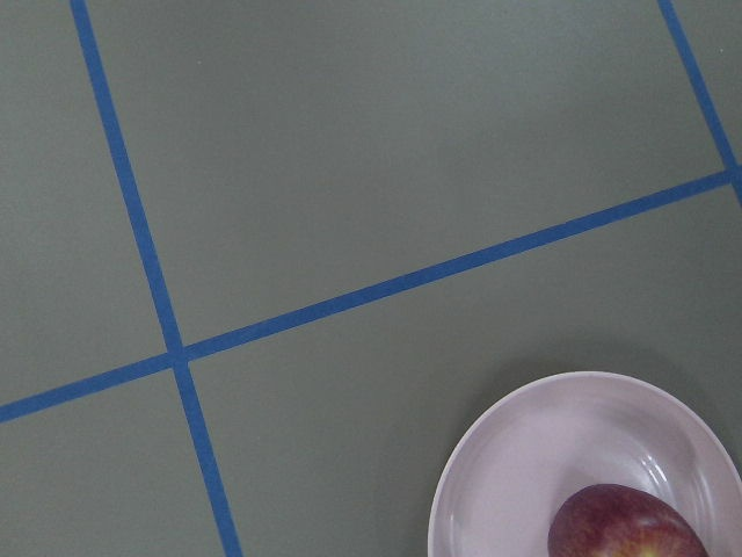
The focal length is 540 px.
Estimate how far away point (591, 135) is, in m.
0.376
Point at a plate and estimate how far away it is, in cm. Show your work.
Pixel: (570, 432)
Edge pixels: (446, 464), (733, 464)
Size in pixels = 733 - 446 = 287 px
Real size ~ 17.6 cm
Depth = focal length * real size / size in pixels = 540 * 17.6 / 287 = 33.1 cm
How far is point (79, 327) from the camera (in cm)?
33.8
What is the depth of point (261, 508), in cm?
33.3
